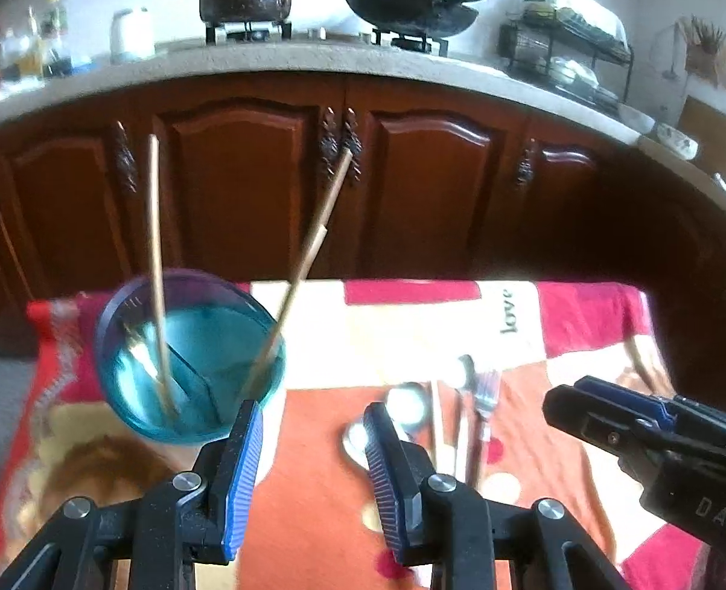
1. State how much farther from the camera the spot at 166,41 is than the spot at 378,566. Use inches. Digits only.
24.4
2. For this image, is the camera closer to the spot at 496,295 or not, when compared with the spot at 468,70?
yes
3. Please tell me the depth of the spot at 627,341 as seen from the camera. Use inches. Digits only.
17.6
